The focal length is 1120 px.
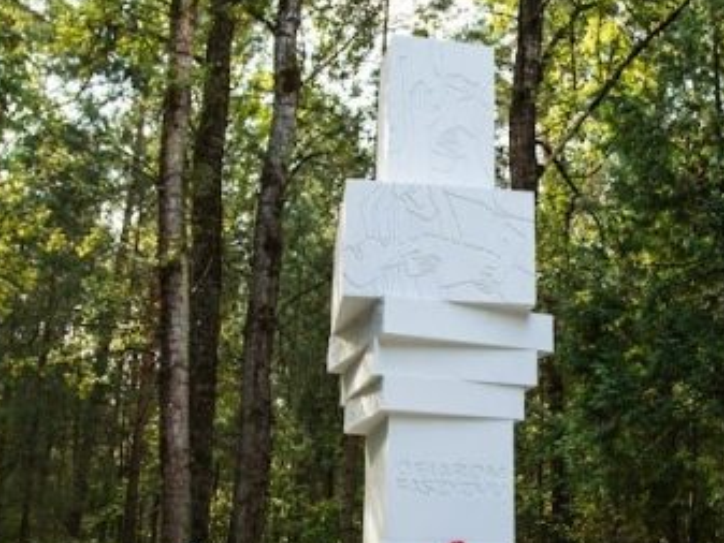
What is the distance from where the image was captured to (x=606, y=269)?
51.1 feet

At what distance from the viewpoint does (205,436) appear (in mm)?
13611

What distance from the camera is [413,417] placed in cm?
817

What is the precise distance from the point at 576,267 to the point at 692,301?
1.88 metres

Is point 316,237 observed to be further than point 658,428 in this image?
Yes

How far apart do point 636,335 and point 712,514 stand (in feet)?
16.9

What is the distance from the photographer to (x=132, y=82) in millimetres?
13370

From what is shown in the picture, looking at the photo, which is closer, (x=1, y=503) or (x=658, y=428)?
(x=658, y=428)

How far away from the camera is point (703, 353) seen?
541 inches

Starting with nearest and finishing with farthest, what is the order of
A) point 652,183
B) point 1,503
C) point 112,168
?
point 652,183, point 112,168, point 1,503

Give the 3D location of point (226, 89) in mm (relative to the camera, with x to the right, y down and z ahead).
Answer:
(-1703, -2299, 14314)

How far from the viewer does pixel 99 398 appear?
79.8 ft

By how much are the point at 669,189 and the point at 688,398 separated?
115 inches

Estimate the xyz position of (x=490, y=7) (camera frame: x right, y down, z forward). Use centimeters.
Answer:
(214, -438, 1871)

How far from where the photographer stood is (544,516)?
2030 centimetres

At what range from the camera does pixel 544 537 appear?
22114 millimetres

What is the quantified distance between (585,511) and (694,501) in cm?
416

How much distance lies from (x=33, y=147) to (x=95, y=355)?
4.76 meters

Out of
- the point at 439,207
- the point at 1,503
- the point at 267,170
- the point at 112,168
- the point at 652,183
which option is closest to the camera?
the point at 439,207

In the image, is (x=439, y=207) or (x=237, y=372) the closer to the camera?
(x=439, y=207)

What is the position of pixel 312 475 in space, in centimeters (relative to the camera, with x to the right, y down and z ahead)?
(-116, 482, 2632)

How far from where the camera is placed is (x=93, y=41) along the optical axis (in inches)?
470

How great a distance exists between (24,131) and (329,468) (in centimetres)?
1291
